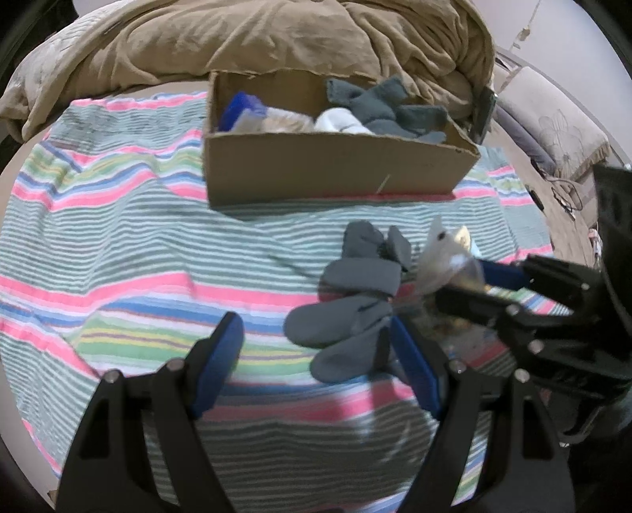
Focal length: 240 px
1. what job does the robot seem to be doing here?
It looks like it's sorting or packing sock-like fabric items, with some in the box and some on the cloth.
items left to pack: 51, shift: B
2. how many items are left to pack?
51 items
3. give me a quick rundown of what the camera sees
A bed or similar soft surface is covered with a striped cloth in pink, blue, green and grey, with bunched-up tan bedding behind it. An open cardboard box holds some rolled or folded fabric items, and a pile of dark grey ones lies in front of it. Black gripper arms with blue pads reach in from the bottom and right.
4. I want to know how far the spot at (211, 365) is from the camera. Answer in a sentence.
In this image, the depth of the spot at (211, 365) is roughly 0.077 metres.
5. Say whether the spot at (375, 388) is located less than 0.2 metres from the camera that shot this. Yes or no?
yes
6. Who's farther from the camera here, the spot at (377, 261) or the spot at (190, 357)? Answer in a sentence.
When the spot at (377, 261) and the spot at (190, 357) are compared by camera distance, the farther is the spot at (377, 261).
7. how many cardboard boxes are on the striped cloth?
There is one cardboard box.
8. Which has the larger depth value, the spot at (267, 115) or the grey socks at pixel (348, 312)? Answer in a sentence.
Between the spot at (267, 115) and the grey socks at pixel (348, 312), the more distant from the lens is the spot at (267, 115).
